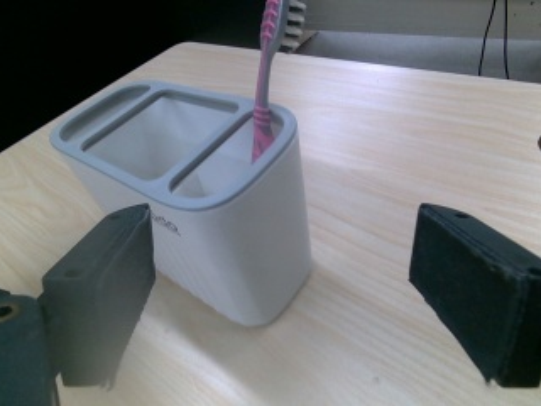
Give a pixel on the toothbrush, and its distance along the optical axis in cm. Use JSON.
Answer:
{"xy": [266, 80], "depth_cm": 18.3}

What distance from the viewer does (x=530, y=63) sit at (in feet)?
4.726

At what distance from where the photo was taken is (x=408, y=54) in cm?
171.5

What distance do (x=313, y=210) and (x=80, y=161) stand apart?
0.169m

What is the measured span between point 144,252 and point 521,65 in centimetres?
175.9

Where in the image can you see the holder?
[186,195]

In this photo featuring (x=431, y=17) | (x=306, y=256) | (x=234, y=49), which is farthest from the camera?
(x=431, y=17)

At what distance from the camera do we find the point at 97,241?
0.246ft

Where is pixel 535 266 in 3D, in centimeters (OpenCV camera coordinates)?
(4.7, 1.1, 6.7)

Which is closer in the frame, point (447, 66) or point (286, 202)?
point (286, 202)

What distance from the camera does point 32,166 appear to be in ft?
1.350

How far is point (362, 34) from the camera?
1.963m

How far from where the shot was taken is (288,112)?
0.183 metres

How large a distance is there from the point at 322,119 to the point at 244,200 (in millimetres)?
244

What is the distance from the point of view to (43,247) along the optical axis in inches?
12.18

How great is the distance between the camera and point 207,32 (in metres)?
1.280

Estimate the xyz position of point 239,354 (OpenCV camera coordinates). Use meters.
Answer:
(-0.019, 0.089, 0.215)

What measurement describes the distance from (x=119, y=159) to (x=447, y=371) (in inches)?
8.73

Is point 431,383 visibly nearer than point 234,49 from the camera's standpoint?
Yes
